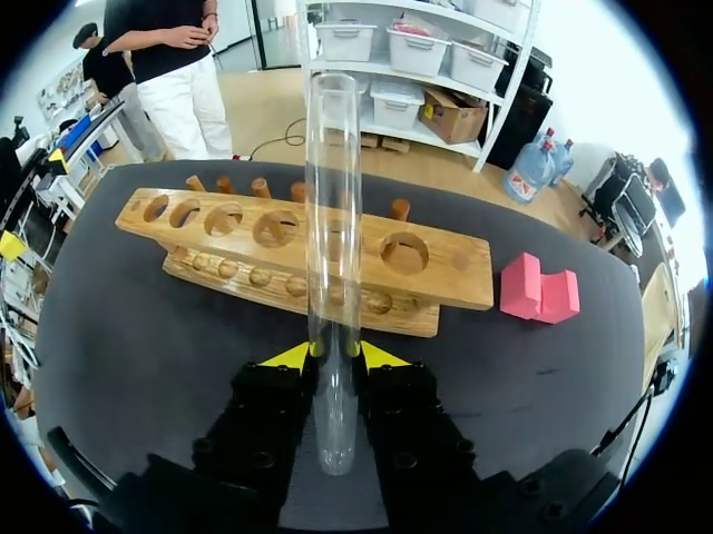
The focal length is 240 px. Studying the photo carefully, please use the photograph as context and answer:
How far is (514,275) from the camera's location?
0.16 meters

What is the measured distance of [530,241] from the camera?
0.674 feet

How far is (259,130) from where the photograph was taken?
1.58 metres

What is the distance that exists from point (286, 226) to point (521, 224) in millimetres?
261

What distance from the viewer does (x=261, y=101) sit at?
1.84 metres

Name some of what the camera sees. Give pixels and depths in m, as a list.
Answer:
- test tube [332,224]: 0.084 m
- rack [433,277]: 0.094 m

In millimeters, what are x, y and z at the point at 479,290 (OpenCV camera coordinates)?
(61, 14, 91)

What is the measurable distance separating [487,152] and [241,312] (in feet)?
5.28

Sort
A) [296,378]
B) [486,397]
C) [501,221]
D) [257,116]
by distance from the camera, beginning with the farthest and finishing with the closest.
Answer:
1. [257,116]
2. [501,221]
3. [486,397]
4. [296,378]

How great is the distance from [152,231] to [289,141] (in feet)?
5.33

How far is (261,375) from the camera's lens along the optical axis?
0.07 m

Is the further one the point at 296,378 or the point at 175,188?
the point at 175,188

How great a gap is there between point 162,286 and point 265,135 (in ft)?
5.67

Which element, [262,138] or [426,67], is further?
[262,138]

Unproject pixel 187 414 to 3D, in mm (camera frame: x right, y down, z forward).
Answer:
(-124, 125, 127)

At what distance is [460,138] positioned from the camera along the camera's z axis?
46.97 inches

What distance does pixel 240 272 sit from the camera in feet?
0.56

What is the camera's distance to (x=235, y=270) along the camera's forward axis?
0.562ft
